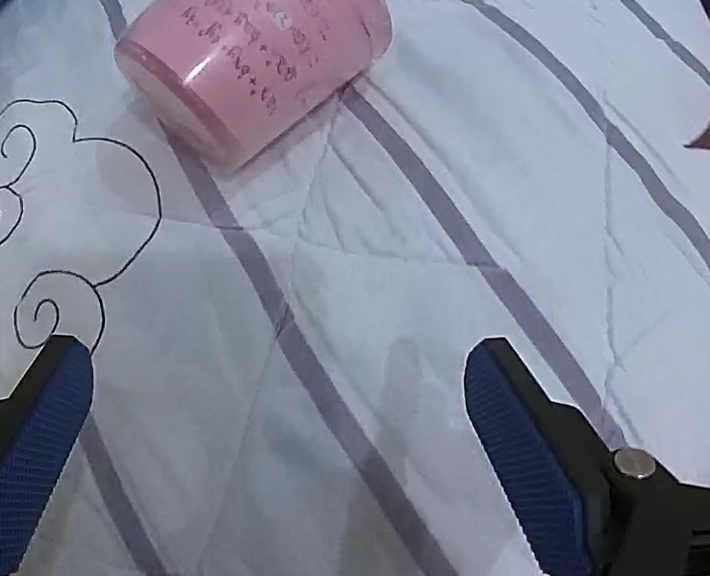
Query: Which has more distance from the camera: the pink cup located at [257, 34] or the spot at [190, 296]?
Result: the spot at [190, 296]
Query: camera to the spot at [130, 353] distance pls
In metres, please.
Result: about 0.168 m
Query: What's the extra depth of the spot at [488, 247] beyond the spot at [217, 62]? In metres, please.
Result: about 0.029 m
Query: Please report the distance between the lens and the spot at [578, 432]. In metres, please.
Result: about 0.089 m
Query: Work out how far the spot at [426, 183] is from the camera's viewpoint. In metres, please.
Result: about 0.185 m
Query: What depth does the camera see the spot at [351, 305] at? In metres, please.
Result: about 0.172 m
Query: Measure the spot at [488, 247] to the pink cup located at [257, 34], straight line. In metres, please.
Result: about 0.092 m
